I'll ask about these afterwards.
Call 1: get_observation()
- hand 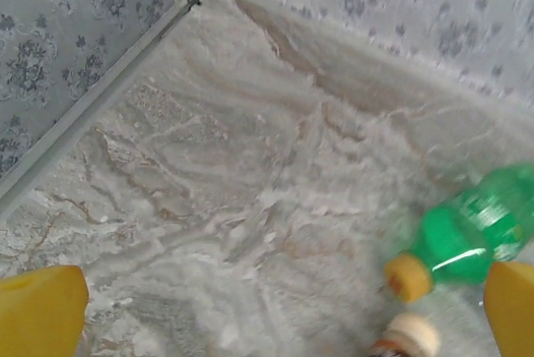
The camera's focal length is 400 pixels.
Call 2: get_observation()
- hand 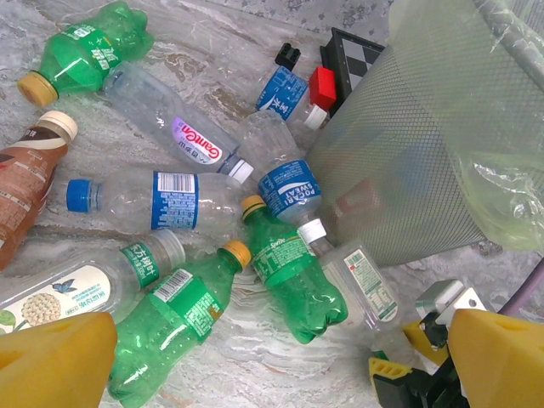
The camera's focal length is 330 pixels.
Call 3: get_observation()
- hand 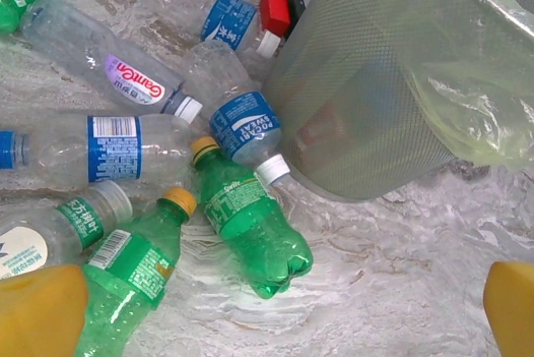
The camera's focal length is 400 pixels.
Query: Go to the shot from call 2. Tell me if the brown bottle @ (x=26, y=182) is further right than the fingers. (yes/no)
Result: no
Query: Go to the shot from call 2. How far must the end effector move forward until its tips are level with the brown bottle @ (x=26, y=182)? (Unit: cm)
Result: 17.9
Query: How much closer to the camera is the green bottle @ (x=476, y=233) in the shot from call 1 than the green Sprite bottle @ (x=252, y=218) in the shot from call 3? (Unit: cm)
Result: 7.1
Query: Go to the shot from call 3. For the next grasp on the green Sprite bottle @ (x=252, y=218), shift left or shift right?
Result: left
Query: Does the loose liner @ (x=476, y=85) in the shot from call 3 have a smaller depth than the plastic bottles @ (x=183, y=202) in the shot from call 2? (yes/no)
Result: yes
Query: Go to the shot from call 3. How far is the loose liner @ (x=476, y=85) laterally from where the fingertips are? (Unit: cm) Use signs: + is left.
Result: -12.4
